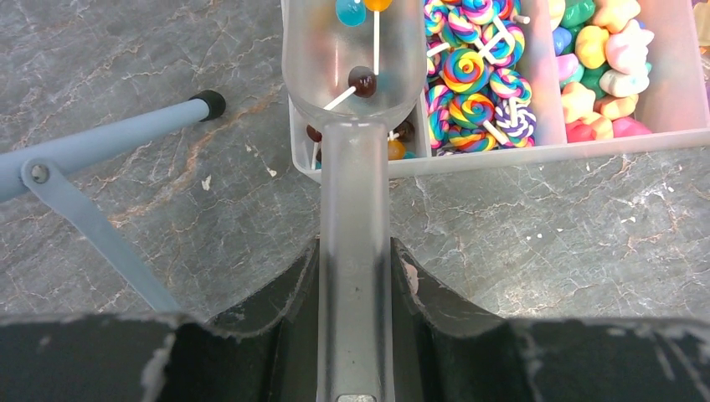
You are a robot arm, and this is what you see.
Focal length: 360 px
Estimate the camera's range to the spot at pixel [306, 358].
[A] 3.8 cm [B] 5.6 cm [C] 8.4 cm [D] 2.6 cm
[C] 8.4 cm

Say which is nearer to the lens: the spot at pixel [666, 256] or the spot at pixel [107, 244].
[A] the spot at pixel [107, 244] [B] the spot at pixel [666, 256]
[A] the spot at pixel [107, 244]

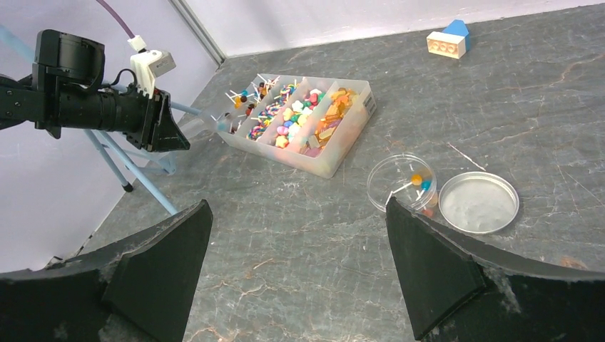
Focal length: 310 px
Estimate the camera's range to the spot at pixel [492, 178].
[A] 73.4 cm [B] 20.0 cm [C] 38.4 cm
[C] 38.4 cm

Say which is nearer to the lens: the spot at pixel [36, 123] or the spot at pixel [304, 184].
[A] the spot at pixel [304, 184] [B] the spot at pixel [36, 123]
[B] the spot at pixel [36, 123]

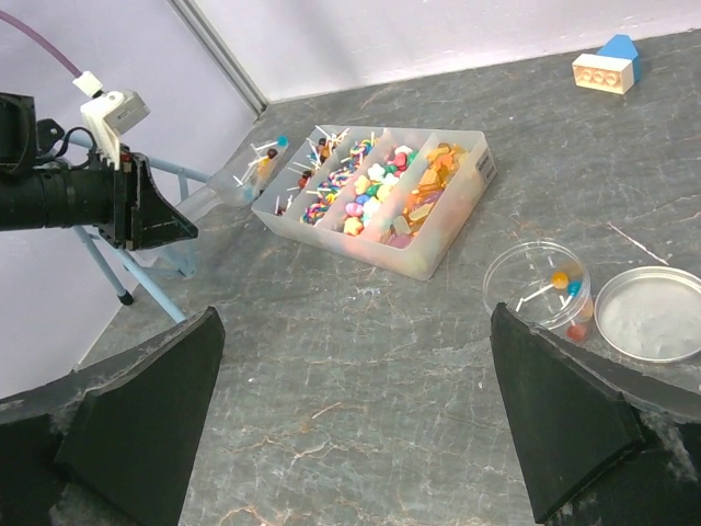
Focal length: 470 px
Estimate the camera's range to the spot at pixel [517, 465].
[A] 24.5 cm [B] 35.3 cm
[B] 35.3 cm

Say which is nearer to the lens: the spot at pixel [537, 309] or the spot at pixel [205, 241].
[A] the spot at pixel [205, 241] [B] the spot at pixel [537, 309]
[B] the spot at pixel [537, 309]

